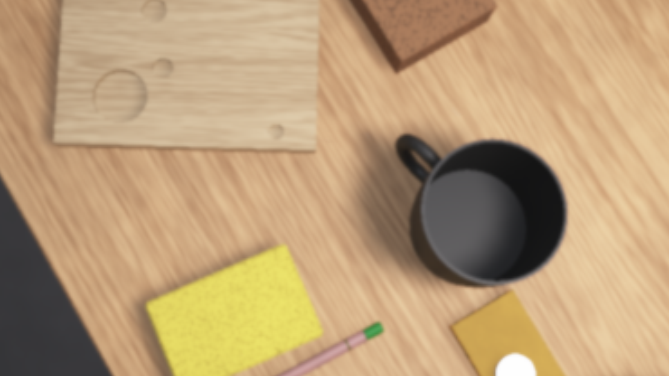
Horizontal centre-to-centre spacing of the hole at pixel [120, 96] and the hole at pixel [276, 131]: 11.7 cm
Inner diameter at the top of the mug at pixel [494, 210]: 9.0 cm
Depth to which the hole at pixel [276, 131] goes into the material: 0.6 cm
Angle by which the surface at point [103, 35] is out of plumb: 90°
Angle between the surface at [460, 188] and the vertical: 90°
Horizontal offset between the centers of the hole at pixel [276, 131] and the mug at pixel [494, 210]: 15.6 cm
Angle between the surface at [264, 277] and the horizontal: 0°
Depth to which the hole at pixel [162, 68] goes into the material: 0.5 cm
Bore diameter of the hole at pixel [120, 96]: 4.0 cm
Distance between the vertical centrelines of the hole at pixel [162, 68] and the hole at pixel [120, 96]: 3.7 cm
